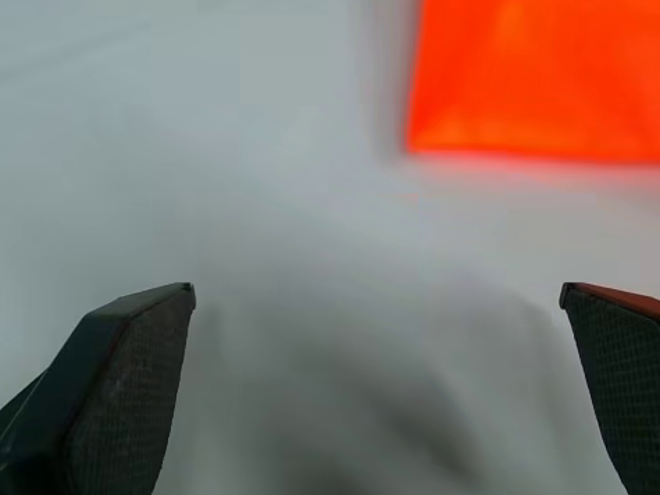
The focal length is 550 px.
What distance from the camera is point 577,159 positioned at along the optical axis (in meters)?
0.145

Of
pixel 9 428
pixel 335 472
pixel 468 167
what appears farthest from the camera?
pixel 468 167

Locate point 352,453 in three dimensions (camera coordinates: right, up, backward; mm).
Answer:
(4, -40, -105)

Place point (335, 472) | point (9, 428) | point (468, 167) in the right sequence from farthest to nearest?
point (468, 167)
point (335, 472)
point (9, 428)

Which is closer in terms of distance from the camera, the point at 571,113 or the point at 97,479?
the point at 97,479

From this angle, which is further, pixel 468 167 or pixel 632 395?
pixel 468 167

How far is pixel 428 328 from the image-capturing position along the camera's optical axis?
0.387 feet

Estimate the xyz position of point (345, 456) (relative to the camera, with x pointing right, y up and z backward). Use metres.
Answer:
(0.003, -0.040, -0.104)

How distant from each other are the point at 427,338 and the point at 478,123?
68mm

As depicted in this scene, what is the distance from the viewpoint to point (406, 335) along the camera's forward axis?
11.7cm

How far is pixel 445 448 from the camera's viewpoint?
105 mm

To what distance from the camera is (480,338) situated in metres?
0.116

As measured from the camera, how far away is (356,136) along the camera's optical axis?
0.150 meters

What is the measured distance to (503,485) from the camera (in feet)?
0.332

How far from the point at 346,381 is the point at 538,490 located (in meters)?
0.041

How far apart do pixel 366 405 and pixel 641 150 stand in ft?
0.334

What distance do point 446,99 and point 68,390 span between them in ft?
0.427

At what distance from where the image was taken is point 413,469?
0.104 m

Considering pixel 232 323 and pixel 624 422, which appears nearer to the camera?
pixel 624 422

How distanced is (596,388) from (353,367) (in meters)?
0.046

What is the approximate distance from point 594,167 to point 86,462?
0.134 meters

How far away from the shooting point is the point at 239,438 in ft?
0.340

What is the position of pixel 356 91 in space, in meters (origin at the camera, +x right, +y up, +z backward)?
(0.008, 0.046, -0.161)
